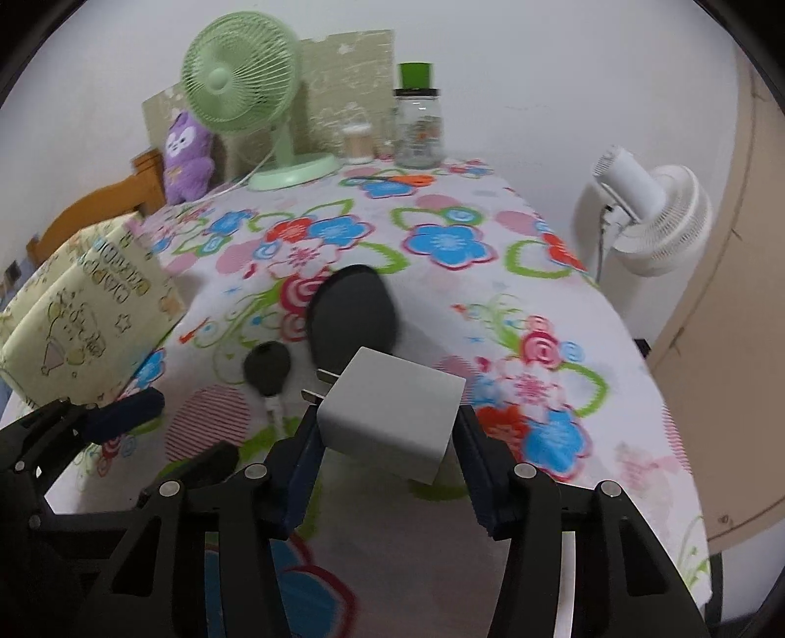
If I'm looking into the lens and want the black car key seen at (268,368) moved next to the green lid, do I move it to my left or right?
left

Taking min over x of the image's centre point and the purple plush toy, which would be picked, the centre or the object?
the object

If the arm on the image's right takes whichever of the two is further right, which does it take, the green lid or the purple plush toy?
the green lid

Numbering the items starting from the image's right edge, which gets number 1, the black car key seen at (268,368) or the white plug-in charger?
the white plug-in charger

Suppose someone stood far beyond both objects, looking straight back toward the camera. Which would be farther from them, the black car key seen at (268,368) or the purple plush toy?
the black car key

